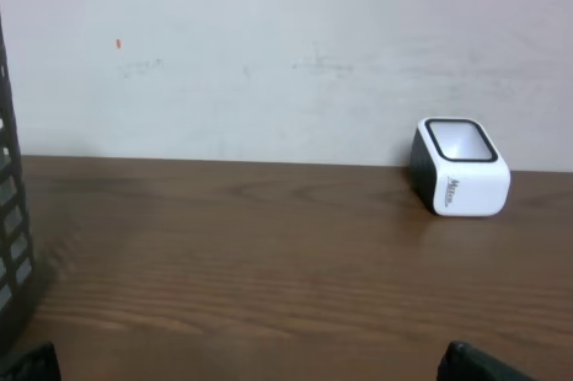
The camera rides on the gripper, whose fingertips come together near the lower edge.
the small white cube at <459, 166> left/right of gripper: Right.
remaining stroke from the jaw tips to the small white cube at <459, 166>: 0.363 m.
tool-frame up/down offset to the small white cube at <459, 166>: Down 0.070 m.
